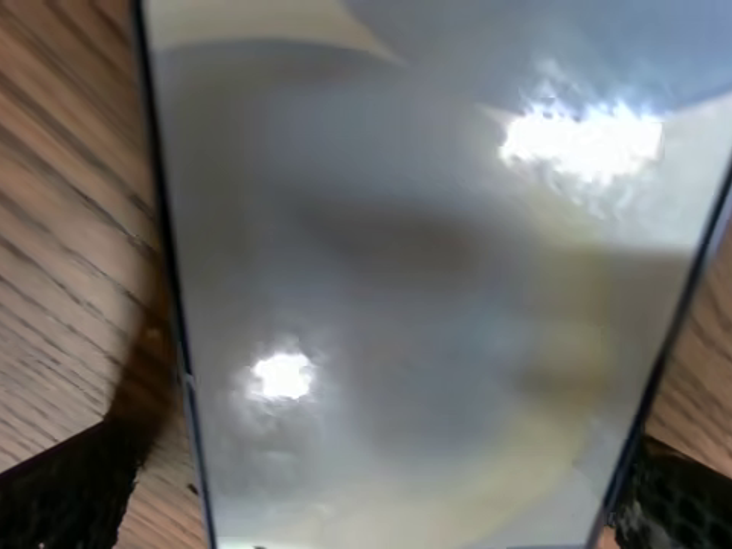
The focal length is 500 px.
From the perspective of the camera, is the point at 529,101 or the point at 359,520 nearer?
the point at 529,101

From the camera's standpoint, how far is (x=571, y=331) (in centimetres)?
7.6

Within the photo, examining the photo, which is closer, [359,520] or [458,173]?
[458,173]

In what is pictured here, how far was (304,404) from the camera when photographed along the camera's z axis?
8.4 cm

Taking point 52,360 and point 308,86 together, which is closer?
point 308,86

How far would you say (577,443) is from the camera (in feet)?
0.280

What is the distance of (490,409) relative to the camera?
0.269 ft

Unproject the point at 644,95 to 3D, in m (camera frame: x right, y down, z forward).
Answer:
(0.035, -0.023, 0.061)

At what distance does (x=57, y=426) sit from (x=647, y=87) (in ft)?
0.373

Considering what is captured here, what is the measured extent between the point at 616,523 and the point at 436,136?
0.083m

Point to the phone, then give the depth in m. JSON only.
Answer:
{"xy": [449, 305], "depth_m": 0.074}

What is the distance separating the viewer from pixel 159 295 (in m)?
0.082

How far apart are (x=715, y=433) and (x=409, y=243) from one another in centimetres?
7.4

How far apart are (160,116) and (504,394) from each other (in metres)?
0.066

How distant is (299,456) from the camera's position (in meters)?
0.089

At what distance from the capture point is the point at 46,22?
0.064 m

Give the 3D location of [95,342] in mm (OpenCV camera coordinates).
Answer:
(-47, 12, 87)

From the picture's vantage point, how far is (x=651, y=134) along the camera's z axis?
0.064 meters
